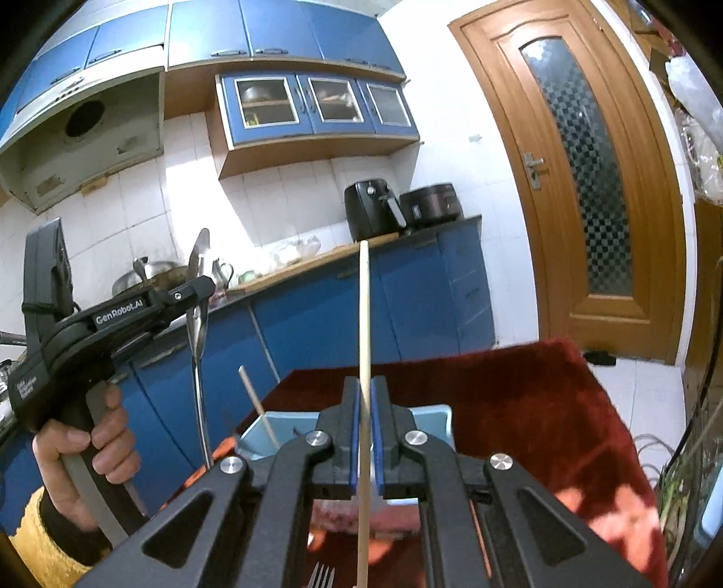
Measured from the camera, the closer of the spot at column 457, row 200 and the spot at column 177, row 153 is the spot at column 177, row 153.
The Euclidean distance from the spot at column 457, row 200 to the spot at column 371, row 253 measures 0.74 meters.
The spot at column 371, row 253 appears at a camera distance of 0.96 meters.
In camera coordinates, the spot at column 457, row 212 has a depth of 1.34 meters.
The actual distance between the spot at column 434, row 210 and the spot at column 598, row 372 is close to 1.16 meters.
The spot at column 320, row 237 appears at a camera distance of 1.39 meters.
